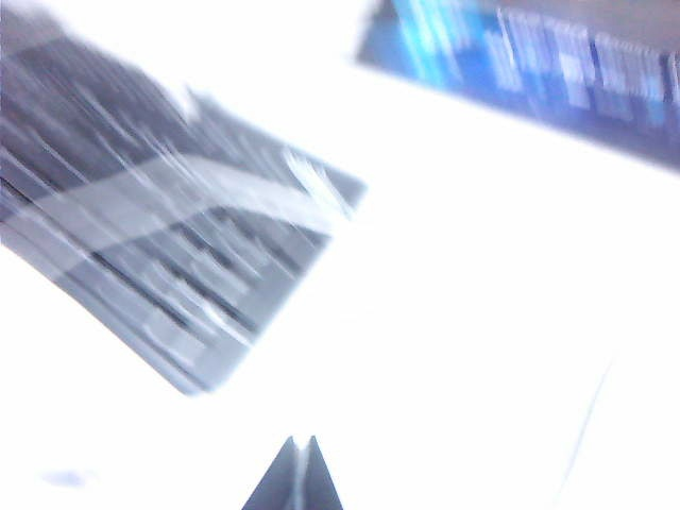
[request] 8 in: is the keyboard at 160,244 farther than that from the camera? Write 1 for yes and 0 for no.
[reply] 1
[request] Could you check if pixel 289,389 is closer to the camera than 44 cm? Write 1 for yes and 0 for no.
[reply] 1
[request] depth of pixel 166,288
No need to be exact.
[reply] Looks like 26 cm.
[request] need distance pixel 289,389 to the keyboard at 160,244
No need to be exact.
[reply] It's about 11 cm.
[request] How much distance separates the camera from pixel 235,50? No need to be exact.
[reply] 30 cm from the camera.
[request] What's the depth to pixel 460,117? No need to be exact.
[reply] 26 cm or so.
